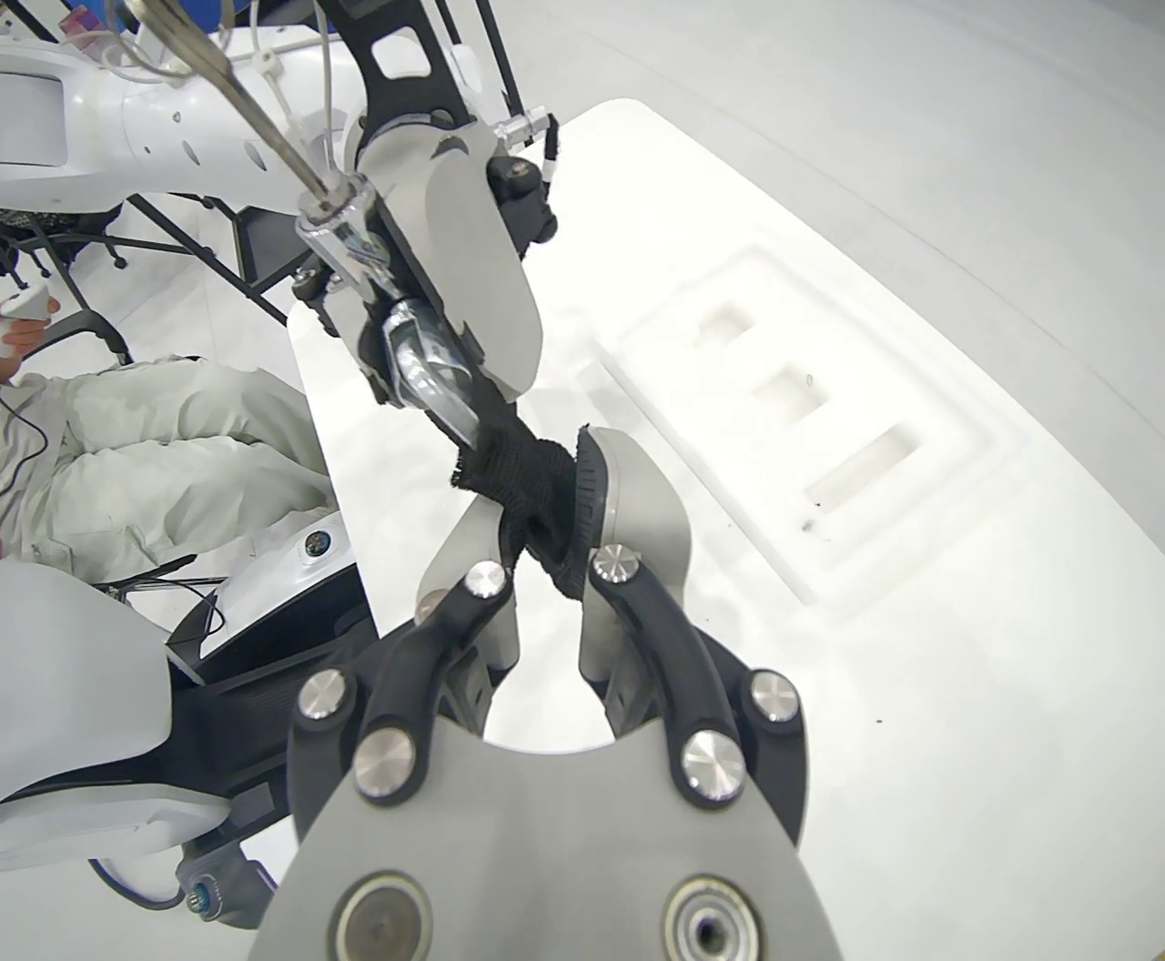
What's the z-distance of the white foam tray near (x=911, y=547) from the camera?
[A] 33.4 cm
[B] 57.6 cm
=> A
Sanity check: how long is the white foam tray near (x=911, y=547) really?
[A] 31.2 cm
[B] 19.4 cm
=> A
